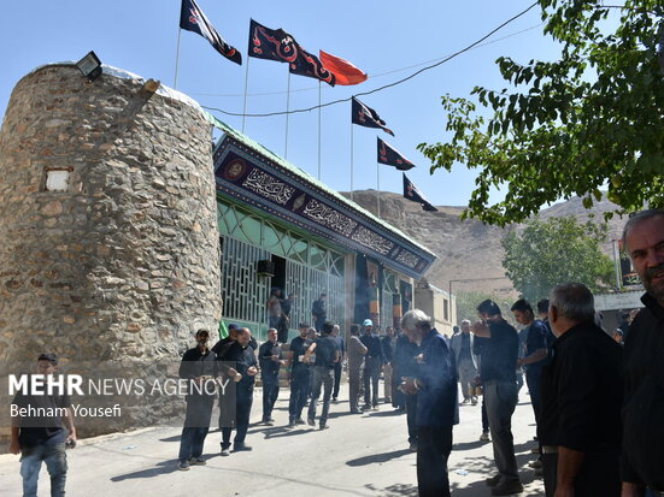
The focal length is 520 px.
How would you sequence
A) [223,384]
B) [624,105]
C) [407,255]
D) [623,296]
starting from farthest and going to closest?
[623,296], [407,255], [223,384], [624,105]

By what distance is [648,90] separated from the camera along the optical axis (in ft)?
13.6

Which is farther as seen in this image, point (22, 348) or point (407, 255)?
point (407, 255)

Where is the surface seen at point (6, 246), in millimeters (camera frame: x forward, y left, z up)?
(9714, 5986, 44)

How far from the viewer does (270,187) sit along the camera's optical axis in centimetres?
1424

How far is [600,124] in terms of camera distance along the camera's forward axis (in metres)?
4.90

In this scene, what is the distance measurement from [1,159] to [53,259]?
275 cm

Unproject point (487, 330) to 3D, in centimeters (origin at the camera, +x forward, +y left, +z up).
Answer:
(618, -185, -98)

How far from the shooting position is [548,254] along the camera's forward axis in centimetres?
4188

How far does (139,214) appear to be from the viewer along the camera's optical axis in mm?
9973

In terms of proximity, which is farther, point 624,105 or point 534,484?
point 534,484

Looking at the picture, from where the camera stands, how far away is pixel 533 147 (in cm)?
633

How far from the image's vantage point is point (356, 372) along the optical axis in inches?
419

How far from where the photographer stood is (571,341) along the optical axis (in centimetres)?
287

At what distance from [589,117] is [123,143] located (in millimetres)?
8419

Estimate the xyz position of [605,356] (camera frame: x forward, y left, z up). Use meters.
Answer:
(2.79, -1.48, -0.59)

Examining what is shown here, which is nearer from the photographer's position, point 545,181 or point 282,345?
point 545,181

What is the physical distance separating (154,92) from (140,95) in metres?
0.31

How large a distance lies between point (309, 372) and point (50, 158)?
6319mm

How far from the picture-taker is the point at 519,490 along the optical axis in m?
5.07

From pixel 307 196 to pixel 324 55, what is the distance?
5.42 meters

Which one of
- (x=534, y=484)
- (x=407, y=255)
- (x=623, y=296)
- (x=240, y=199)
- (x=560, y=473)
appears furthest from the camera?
(x=623, y=296)

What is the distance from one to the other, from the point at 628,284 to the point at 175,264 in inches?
1048
